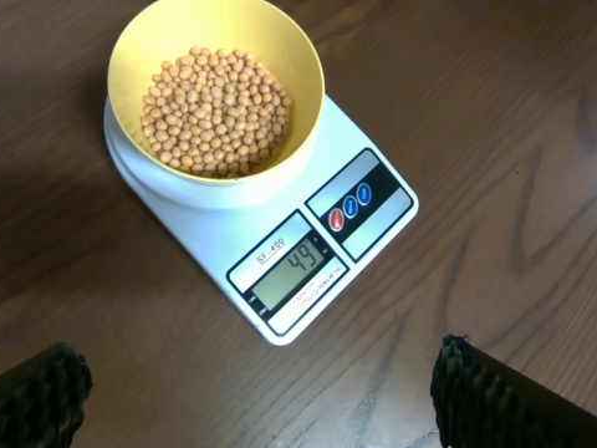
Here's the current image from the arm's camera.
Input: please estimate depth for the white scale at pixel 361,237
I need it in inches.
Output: 11.4in
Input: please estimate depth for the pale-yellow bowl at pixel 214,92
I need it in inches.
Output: 9.9in
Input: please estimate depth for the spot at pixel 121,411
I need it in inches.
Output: 9.5in
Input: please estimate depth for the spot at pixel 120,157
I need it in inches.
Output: 10.0in
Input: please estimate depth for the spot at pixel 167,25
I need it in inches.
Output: 9.3in
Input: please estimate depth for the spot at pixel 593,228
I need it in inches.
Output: 14.1in
